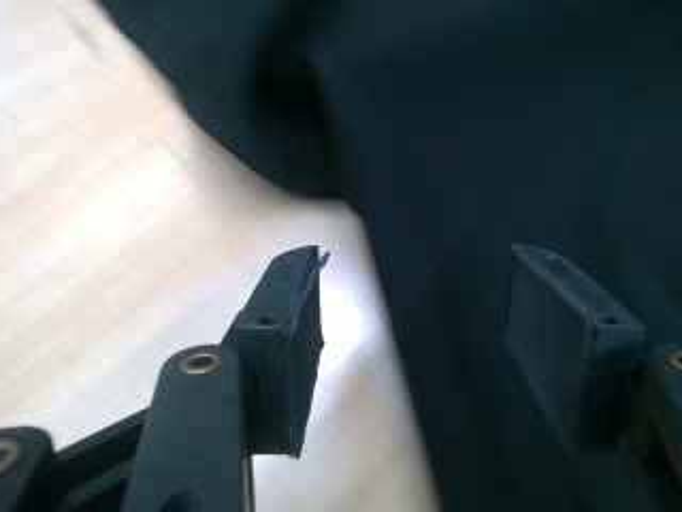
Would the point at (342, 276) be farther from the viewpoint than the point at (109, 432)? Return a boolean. True
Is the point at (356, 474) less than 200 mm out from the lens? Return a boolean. True
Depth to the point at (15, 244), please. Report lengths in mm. About 172 mm
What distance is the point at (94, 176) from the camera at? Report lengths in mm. About 181 mm
